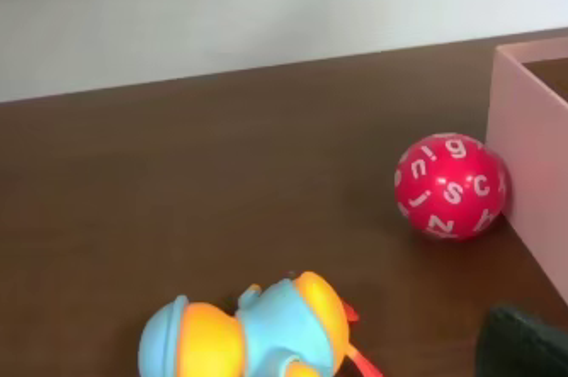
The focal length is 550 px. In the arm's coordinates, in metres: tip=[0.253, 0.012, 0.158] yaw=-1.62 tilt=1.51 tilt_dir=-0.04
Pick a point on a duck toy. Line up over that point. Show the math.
Duck toy: pixel (276, 347)
Where the gripper would land: below the picture
Offset right in the picture: about 0.007 m
Offset up in the picture: about 0.104 m
Picture right, in the arm's axes = (cos(yaw), sin(yaw)) = (cos(-1.62), sin(-1.62)) = (-0.049, -0.999)
Picture up, in the arm's axes = (-sin(yaw), cos(yaw)) = (0.999, -0.049)
Move = offset right * picture right + offset up * picture up = 0.007 * (-0.049, -0.999) + 0.104 * (0.999, -0.049) = (0.104, -0.012) m
New position = tip + move = (0.253, 0.012) + (0.104, -0.012) = (0.357, 0.000) m
Distance to move = sqrt(0.104^2 + (-0.012)^2) = 0.105 m
Lined up to begin with (within 0.02 m)? 0.105 >= 0.02, so no
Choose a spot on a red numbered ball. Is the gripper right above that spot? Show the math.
Red numbered ball: pixel (449, 172)
Where the gripper would land: below the picture
Offset right in the picture: about 0.117 m
Offset up in the picture: about 0.204 m
Picture right, in the arm's axes = (cos(yaw), sin(yaw)) = (cos(-1.62), sin(-1.62)) = (-0.049, -0.999)
Picture up, in the arm's axes = (-sin(yaw), cos(yaw)) = (0.999, -0.049)
Move = offset right * picture right + offset up * picture up = 0.117 * (-0.049, -0.999) + 0.204 * (0.999, -0.049) = (0.198, -0.127) m
New position = tip + move = (0.253, 0.012) + (0.198, -0.127) = (0.451, -0.115) m
Distance to move = sqrt(0.198^2 + (-0.127)^2) = 0.235 m
Lined up (within 0.02 m)? 0.235 >= 0.02, so no
